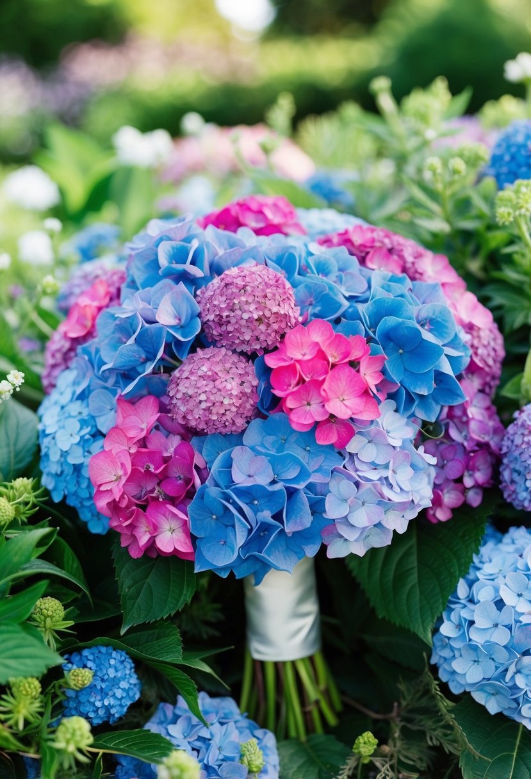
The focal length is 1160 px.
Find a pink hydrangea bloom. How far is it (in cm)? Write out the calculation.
Pixel: (451, 285)
Edge pixels: (357, 224), (502, 358)
Apparent span = sqrt((502 - 357)**2 + (358 - 224)**2) = 197 px
Real span ~ 17.0 cm
Depth = focal length * real span / apparent span = 1160 * 17.0 / 197 = 100.1 cm
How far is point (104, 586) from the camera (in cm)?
100.4
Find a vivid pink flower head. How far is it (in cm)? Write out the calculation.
Pixel: (257, 216)
Edge pixels: (198, 219), (296, 216)
Apparent span = sqrt((296 - 198)**2 + (219 - 216)**2) = 98 px
Real span ~ 8.8 cm
Depth = focal length * real span / apparent span = 1160 * 8.8 / 98 = 104.2 cm
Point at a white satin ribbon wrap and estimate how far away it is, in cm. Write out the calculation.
Pixel: (284, 614)
Edge pixels: (275, 660), (303, 558)
Apparent span = sqrt((303 - 275)**2 + (660 - 558)**2) = 106 px
Real span ~ 9.0 cm
Depth = focal length * real span / apparent span = 1160 * 9.0 / 106 = 98.5 cm
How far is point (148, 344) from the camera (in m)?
0.916
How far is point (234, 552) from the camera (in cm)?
86.2
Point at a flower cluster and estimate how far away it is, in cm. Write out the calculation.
Pixel: (260, 500)
Edge pixels: (223, 576), (294, 431)
Apparent span = sqrt((294 - 223)**2 + (576 - 431)**2) = 161 px
Real span ~ 12.1 cm
Depth = focal length * real span / apparent span = 1160 * 12.1 / 161 = 87.2 cm
